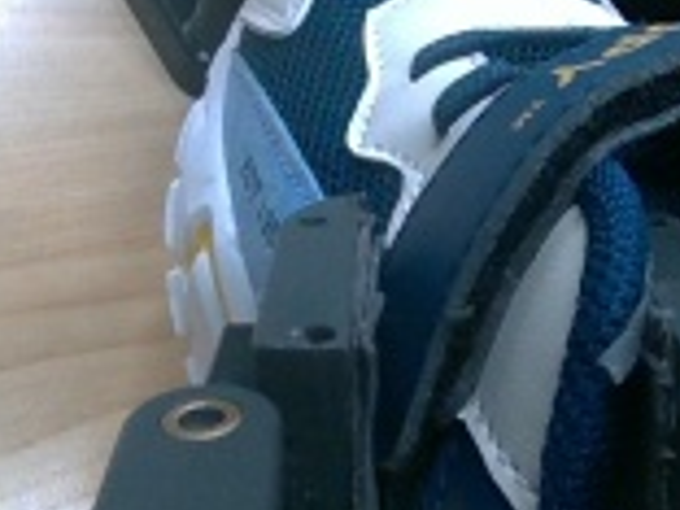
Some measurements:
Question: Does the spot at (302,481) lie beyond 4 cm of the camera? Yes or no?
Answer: Yes.

